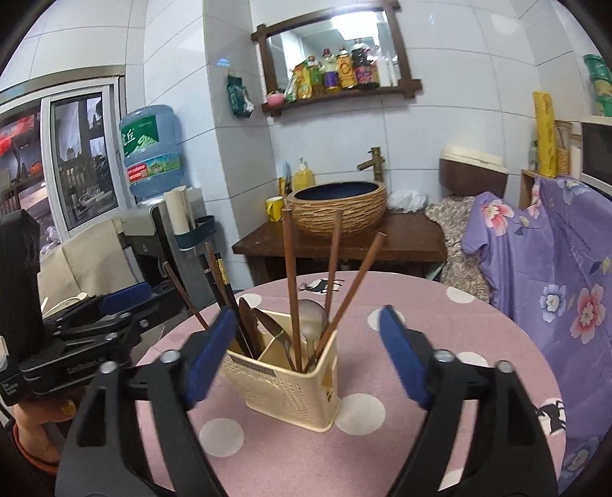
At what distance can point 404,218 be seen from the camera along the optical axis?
89.3cm

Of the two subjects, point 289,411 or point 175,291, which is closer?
point 175,291

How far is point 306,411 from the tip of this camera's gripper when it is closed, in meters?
0.176

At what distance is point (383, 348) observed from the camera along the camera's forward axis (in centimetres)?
35.5

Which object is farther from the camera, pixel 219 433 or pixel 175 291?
pixel 219 433

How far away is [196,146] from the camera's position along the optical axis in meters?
0.858

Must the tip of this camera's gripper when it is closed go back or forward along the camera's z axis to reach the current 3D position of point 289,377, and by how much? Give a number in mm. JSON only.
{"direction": "forward", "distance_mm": 51}

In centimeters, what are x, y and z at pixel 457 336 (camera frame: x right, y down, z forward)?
(26.5, 15.7, 33.1)

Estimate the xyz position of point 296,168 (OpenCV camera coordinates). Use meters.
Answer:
(-0.052, -0.409, 1.168)

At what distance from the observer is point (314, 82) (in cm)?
86.6

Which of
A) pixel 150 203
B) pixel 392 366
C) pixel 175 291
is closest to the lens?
pixel 175 291

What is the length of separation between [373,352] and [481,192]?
2.356ft

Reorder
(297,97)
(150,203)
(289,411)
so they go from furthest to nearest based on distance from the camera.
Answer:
1. (297,97)
2. (150,203)
3. (289,411)

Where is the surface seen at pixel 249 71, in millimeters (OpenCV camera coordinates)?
(-290, -883, 915)

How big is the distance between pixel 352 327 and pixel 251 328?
222 mm

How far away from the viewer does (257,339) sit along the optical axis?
10.88 inches

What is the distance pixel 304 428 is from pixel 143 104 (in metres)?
1.468

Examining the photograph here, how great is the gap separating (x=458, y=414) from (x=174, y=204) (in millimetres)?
892

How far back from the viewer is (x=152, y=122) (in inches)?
26.64

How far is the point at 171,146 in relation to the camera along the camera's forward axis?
0.795 meters

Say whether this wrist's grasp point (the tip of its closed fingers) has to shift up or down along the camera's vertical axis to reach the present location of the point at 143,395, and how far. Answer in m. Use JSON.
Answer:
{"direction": "down", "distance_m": 0.019}

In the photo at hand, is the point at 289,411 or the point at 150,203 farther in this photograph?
the point at 150,203

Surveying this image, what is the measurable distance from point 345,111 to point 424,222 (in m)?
0.615

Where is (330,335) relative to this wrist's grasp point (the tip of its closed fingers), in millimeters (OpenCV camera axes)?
(22, 47, 83)

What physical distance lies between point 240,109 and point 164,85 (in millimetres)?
457

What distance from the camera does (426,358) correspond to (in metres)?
0.076

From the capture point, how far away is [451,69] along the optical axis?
2.180 feet
